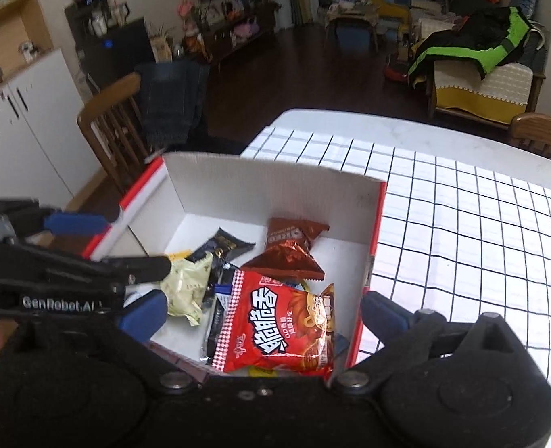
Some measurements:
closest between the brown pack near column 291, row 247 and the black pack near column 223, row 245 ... brown pack
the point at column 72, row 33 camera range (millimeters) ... 1456
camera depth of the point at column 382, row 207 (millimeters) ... 260
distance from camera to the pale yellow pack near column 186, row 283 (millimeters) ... 291
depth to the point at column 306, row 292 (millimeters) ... 261
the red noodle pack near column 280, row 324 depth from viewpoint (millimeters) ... 249
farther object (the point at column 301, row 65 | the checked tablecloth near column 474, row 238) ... point at column 301, row 65
